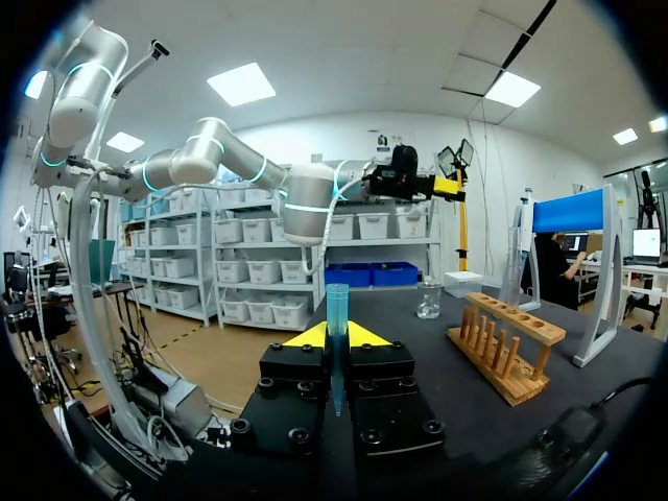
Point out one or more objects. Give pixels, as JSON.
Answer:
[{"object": "beaker", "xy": [428, 297]}]

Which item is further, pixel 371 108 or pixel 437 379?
pixel 371 108

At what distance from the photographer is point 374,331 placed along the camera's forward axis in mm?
447

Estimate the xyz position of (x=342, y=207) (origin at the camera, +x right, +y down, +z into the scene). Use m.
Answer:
(0.049, -0.410, 2.452)

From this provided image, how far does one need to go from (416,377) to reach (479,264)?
2.66m

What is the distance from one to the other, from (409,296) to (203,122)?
83.4 centimetres

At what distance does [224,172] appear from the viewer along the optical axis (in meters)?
2.68

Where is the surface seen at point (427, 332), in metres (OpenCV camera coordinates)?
(0.187, 0.186, 0.410)

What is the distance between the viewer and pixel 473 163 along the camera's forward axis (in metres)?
2.36

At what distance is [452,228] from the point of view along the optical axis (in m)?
2.39

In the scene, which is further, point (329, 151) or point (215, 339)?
point (329, 151)

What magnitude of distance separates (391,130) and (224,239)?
7.667 feet

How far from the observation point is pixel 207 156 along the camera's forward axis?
1.511 ft

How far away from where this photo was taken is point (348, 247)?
254.8 centimetres

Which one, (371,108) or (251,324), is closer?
(251,324)

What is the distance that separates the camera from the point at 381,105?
235.3 cm

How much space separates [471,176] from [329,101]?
2012 millimetres

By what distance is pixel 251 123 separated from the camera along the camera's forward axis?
8.617 ft
